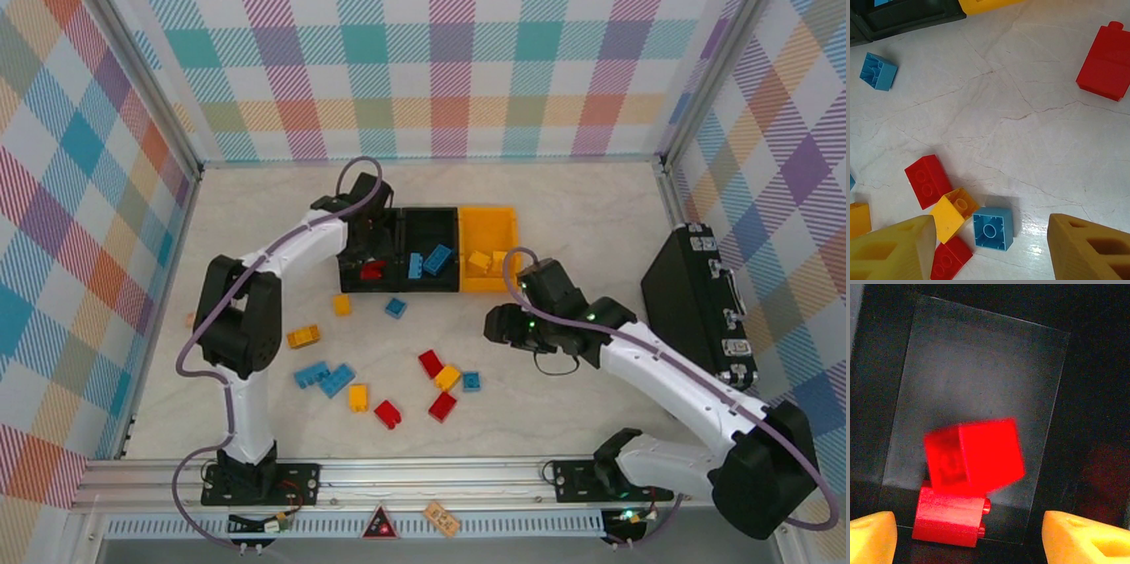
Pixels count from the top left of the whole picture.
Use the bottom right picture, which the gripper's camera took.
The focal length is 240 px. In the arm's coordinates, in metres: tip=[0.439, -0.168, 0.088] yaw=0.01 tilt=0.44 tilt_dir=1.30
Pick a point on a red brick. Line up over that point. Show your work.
Red brick: at (973, 454)
Going straight down, the gripper lands at: (957, 491)
Offset right in the image ≈ 0.006 m
Offset up in the image ≈ 0.024 m
Image right, in the arm's axes = (cos(yaw), sin(yaw)) = (cos(0.01), sin(0.01)) = (1.000, 0.010)
Image up, in the arm's axes = (-sin(yaw), cos(yaw)) = (-0.010, 1.000)
Move = offset right × image right + offset up × image up = 0.006 × (1.000, 0.010) + 0.024 × (-0.010, 1.000) = (0.006, 0.024) m
Target = tip + move = (0.439, -0.168) + (0.006, 0.024) = (0.445, -0.144) m
Distance to move = √(0.006² + 0.024²) = 0.025 m
Lined up before the move (within 0.02 m)? 0.025 ≥ 0.02, so no
